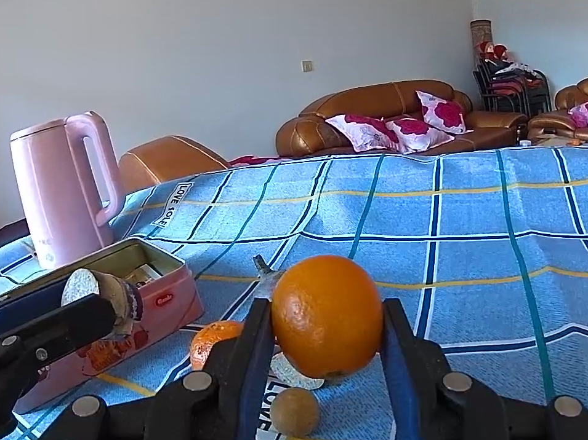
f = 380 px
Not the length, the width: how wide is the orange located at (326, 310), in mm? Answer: About 32mm.
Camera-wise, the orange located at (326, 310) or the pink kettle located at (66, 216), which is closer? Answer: The orange.
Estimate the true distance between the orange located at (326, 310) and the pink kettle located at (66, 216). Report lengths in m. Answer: About 0.518m.
